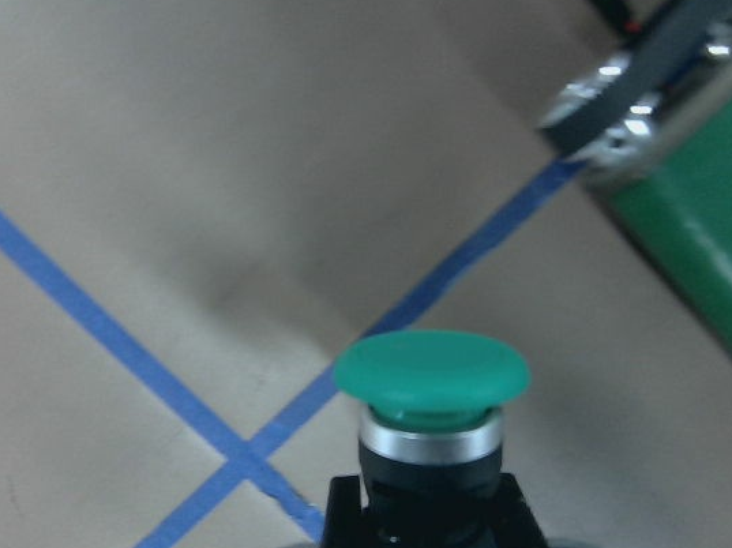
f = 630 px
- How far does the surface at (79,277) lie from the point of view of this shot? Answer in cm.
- I'd estimate 22.6 cm.
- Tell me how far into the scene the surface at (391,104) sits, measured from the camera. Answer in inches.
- The surface at (391,104) sits about 8.8 in away.
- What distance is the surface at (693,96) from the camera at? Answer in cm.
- The surface at (693,96) sits about 15.9 cm away.
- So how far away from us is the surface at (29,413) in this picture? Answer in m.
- Looks like 0.230 m.
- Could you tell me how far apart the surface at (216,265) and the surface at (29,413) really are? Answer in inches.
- That's roughly 3.4 in.
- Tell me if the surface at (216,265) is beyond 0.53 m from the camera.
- nope
